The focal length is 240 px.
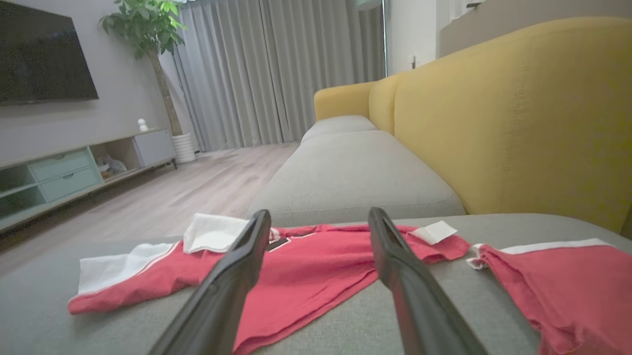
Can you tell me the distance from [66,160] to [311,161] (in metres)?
1.96

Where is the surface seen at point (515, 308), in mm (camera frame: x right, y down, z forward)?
(188, 105, 223)

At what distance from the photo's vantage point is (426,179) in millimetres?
650

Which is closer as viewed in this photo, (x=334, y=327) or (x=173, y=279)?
(x=334, y=327)

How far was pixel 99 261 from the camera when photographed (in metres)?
0.35

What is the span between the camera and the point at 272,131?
358.5 cm

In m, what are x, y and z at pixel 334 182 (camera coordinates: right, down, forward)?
(0.048, -0.042, 0.670)

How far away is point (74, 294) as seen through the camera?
1.060 ft

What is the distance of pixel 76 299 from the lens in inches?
10.59

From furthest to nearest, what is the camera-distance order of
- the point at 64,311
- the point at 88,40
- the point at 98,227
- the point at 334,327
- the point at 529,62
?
1. the point at 88,40
2. the point at 98,227
3. the point at 529,62
4. the point at 64,311
5. the point at 334,327

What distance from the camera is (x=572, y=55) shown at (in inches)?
15.36

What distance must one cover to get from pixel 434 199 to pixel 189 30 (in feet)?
13.01

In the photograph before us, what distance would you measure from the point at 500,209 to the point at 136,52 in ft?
11.86

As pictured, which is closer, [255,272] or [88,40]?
[255,272]

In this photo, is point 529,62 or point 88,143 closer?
point 529,62

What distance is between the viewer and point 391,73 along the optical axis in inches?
111.41

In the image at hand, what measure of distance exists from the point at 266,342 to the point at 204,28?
4047 millimetres

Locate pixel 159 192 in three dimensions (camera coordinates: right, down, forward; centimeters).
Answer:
(-134.0, -4.0, 205.3)

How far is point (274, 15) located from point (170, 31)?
1.25 m

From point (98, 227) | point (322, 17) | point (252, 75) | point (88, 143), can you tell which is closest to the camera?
point (98, 227)

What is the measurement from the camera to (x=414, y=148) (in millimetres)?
1046

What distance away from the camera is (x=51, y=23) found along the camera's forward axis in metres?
1.77

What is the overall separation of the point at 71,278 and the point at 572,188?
909 millimetres
